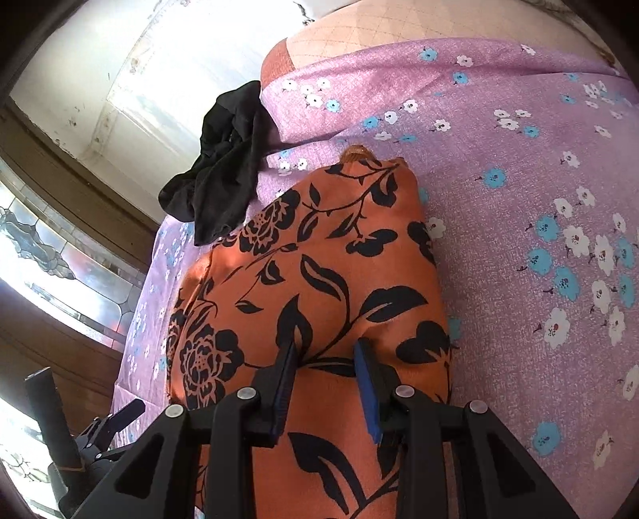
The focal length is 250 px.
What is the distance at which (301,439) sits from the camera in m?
0.10

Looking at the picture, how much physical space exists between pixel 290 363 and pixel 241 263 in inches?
4.57

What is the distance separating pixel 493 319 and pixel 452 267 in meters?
0.04

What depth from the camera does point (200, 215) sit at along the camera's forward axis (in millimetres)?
361

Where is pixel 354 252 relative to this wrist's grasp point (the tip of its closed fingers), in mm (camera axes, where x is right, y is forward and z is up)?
(16, 6, 53)

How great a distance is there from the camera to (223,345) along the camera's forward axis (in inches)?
5.66

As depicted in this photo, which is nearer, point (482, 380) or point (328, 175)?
point (482, 380)

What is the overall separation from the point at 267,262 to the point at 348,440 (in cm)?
12.1

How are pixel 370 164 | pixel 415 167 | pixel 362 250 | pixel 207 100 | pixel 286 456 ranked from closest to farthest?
pixel 286 456, pixel 362 250, pixel 370 164, pixel 415 167, pixel 207 100

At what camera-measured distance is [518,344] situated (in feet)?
0.32

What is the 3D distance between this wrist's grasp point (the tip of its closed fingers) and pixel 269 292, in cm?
4.9

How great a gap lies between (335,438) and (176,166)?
3.280 feet

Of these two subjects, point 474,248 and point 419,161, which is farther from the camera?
point 419,161

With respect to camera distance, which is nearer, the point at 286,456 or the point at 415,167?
the point at 286,456

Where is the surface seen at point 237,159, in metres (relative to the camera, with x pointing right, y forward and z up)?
(-0.145, 0.360, 0.204)

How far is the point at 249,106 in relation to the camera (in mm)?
353

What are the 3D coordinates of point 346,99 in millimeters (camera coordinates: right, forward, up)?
(34, 286, 264)

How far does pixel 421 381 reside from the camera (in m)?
0.09

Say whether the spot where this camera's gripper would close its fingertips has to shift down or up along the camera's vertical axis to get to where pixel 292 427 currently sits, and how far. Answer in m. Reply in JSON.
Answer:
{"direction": "down", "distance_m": 0.034}

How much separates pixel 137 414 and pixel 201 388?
0.15 meters

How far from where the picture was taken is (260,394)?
0.08 m

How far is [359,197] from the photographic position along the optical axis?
156 mm

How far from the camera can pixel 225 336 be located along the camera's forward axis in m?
0.15

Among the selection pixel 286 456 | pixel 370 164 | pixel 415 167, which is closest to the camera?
pixel 286 456

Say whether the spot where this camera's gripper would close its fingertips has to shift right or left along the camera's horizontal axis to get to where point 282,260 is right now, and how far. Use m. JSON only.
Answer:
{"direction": "left", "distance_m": 0.027}

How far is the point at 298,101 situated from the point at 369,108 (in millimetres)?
111

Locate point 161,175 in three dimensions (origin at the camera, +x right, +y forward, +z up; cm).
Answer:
(-65.4, 77.0, 42.9)
